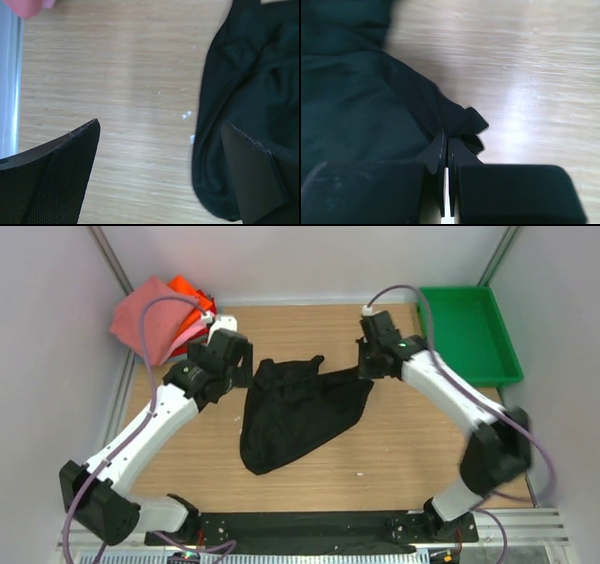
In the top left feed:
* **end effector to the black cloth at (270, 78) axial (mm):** 151
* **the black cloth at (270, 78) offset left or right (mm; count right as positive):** +170
